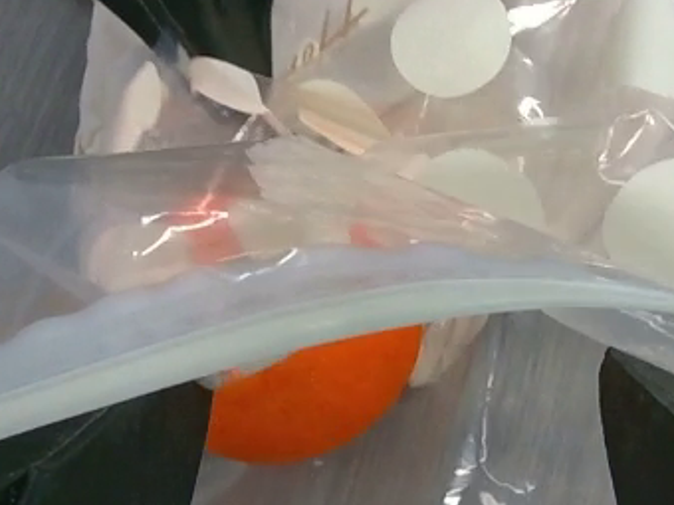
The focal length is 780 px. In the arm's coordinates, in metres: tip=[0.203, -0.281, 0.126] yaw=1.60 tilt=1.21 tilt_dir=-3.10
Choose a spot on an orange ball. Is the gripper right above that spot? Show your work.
Orange ball: pixel (292, 410)
Where the gripper would land: (403, 359)
Gap right in the image ≈ -0.028 m
Gap up in the image ≈ -0.004 m
Image right, in the arm's axes = (cos(yaw), sin(yaw)) = (cos(1.60), sin(1.60)) = (-0.029, 1.000)
Image up, in the arm's axes = (-sin(yaw), cos(yaw)) = (-1.000, -0.029)
Move = gap right * image right + gap up * image up = -0.028 * (-0.029, 1.000) + (-0.004) * (-1.000, -0.029) = (0.005, -0.028) m
Goal = tip + move = (0.203, -0.281) + (0.005, -0.028) = (0.208, -0.309) m
Distance to move = sqrt(0.005^2 + (-0.028)^2) = 0.028 m
Lined up (within 0.02 m)? 0.028 >= 0.02, so no
